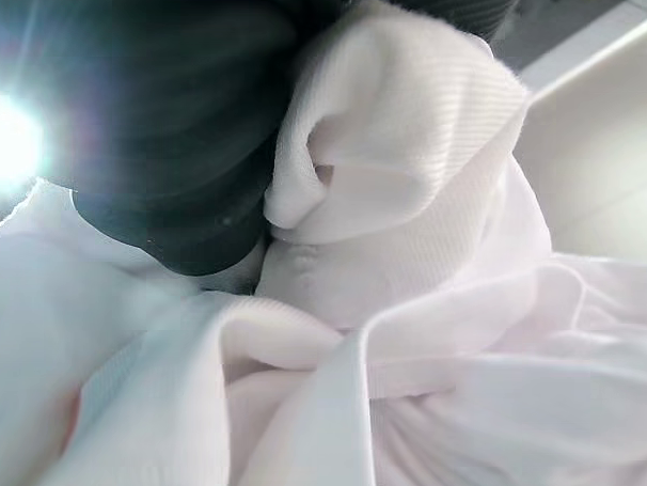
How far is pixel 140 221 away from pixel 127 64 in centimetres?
2.8

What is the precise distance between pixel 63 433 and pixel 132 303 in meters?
0.032

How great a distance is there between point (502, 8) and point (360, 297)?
0.062m

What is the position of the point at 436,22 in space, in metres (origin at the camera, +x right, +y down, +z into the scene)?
(0.019, -0.038, 0.062)

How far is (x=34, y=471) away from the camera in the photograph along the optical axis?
6.8 cm

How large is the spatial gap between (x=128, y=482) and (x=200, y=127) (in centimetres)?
6.8

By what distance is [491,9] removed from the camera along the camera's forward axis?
6.2 cm

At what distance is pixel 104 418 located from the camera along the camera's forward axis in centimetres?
6.4

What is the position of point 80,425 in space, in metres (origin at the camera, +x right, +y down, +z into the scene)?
(-0.053, 0.040, 0.068)

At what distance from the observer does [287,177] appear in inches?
2.45

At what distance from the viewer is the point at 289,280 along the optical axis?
0.251 feet

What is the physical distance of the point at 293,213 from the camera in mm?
68

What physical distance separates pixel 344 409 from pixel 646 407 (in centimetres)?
6.1

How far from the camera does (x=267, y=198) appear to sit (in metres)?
0.066

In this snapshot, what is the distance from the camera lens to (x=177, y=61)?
0.140 feet

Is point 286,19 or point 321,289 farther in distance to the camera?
point 321,289

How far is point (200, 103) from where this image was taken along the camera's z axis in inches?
1.83

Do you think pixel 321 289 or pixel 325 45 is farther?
pixel 321 289

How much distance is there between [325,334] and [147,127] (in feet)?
0.178

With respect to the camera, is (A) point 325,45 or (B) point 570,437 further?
(B) point 570,437

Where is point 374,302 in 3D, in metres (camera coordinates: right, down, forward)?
(0.012, 0.014, 0.077)
